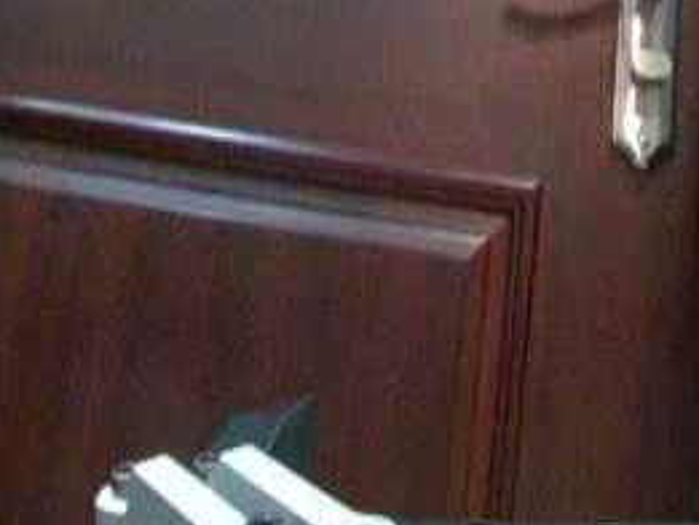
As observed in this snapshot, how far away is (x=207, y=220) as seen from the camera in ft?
2.097

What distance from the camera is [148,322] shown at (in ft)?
2.104

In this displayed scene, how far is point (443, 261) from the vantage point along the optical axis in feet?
2.014

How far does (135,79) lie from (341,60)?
5.87 inches

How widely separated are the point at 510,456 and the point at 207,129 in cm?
27.5

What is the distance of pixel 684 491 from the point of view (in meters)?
0.560

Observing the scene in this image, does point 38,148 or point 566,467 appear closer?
point 566,467

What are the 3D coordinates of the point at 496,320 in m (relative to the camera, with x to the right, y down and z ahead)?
(0.104, 0.030, 0.607)

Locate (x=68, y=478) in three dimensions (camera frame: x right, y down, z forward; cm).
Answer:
(-18.8, 10.8, 64.4)

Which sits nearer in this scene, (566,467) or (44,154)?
(566,467)

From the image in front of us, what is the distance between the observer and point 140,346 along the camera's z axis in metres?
0.641

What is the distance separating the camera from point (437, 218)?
0.616 m

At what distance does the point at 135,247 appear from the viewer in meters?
0.645

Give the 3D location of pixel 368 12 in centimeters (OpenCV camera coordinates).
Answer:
(1.5, -13.8, 63.0)

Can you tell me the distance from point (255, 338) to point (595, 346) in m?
0.237

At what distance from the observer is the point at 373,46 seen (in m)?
0.628

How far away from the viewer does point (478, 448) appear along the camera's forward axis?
60.5 centimetres

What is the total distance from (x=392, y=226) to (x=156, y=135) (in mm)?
176
